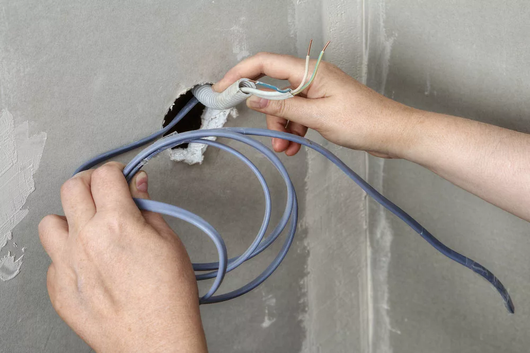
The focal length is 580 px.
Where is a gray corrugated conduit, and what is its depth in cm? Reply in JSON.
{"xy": [223, 96], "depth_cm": 55.2}
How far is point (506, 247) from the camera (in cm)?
66.4
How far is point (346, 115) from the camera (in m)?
0.57
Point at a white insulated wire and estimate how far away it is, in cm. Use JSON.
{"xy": [266, 94], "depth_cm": 50.4}
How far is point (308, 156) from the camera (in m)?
0.73
